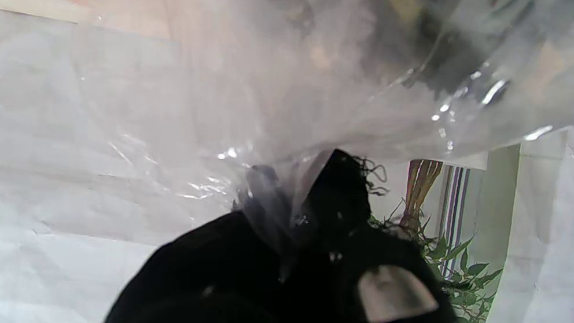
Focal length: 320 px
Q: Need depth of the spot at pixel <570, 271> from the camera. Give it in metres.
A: ~0.453 m.
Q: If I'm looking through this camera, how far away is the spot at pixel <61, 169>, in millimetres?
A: ~375 mm.
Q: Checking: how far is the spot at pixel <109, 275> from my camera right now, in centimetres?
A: ~38.7 cm.
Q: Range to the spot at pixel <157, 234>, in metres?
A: ~0.395 m.
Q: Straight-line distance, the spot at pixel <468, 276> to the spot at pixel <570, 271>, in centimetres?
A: ~14.7 cm.
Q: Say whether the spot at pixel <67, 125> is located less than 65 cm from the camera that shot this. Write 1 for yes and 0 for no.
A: 1
